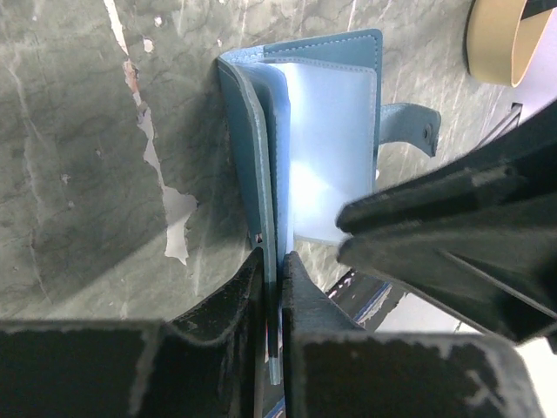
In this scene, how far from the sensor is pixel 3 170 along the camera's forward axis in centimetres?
11.0

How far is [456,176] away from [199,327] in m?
0.109

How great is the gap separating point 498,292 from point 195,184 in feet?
0.429

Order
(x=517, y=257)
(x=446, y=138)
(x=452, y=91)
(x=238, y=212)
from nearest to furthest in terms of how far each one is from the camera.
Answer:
(x=517, y=257), (x=238, y=212), (x=452, y=91), (x=446, y=138)

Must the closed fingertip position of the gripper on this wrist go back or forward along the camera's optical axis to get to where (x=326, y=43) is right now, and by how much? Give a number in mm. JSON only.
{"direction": "forward", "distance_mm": 21}

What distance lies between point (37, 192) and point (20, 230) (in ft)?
0.043

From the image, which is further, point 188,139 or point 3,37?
point 188,139

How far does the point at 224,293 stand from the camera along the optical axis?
0.099 meters

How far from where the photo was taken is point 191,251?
6.83 inches

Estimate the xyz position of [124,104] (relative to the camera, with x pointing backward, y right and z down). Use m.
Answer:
(-0.130, -0.052, -0.036)

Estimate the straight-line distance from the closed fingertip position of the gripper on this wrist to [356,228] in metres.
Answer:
0.033

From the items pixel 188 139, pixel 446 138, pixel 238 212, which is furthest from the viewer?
pixel 446 138

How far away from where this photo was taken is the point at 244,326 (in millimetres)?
77

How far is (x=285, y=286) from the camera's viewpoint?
10.4 centimetres

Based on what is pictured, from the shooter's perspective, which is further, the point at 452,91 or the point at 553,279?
the point at 452,91

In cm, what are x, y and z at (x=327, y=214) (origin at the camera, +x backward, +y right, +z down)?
(-18.4, 2.4, 0.3)

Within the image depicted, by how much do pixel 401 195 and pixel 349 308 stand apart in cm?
21.4

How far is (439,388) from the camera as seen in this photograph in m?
0.030

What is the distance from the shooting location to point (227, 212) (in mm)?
183

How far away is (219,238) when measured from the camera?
0.606 feet

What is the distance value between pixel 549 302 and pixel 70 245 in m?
0.170

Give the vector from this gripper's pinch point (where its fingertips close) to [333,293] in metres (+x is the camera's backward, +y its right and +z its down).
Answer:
(-0.153, 0.045, 0.050)

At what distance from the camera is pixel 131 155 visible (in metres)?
0.137

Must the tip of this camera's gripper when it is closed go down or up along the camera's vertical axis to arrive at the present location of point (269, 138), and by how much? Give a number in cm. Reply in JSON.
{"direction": "up", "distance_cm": 3.7}

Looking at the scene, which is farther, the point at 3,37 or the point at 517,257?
the point at 517,257

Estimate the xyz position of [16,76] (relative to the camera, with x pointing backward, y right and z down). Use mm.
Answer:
(-105, -72, -36)
